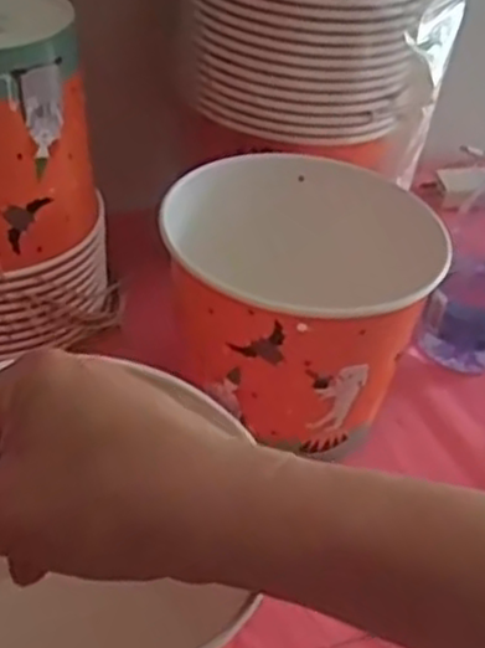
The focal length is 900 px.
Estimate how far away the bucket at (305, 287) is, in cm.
55.9
